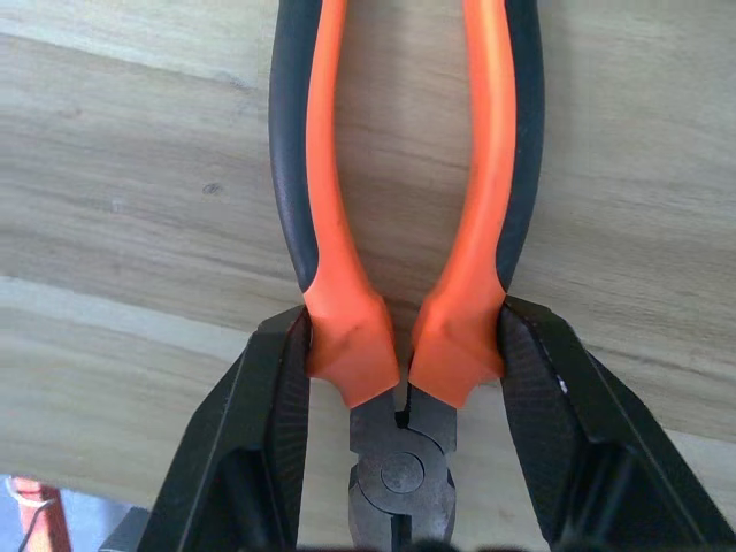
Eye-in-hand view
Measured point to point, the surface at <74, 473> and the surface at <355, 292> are 0.097 m apart.
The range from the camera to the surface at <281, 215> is 0.088 m.
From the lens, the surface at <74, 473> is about 0.121 m away.
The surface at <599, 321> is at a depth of 0.105 m.
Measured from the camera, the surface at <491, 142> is 0.084 m away.
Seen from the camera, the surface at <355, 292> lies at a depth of 0.087 m.
